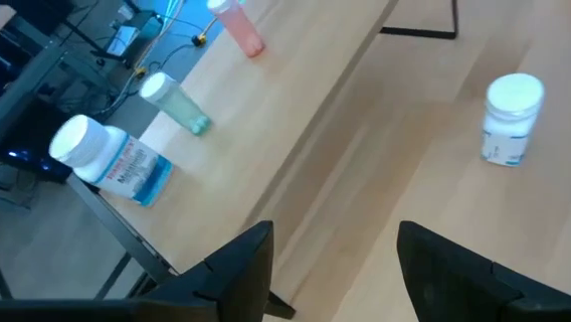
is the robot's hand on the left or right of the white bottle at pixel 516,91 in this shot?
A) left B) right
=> A
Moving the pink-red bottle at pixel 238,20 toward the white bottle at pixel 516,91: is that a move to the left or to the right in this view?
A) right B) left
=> A
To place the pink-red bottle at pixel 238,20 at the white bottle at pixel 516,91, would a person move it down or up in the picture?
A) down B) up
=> A
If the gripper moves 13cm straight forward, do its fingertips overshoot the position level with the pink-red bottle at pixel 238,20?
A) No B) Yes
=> A
